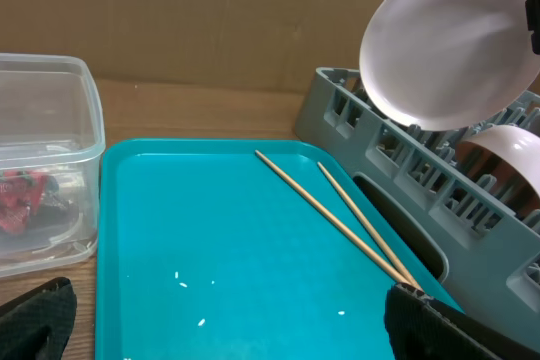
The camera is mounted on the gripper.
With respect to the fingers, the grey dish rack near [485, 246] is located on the right.
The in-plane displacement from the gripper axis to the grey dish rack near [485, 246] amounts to 223 mm right and 103 mm down.
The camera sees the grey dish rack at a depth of 282 mm.
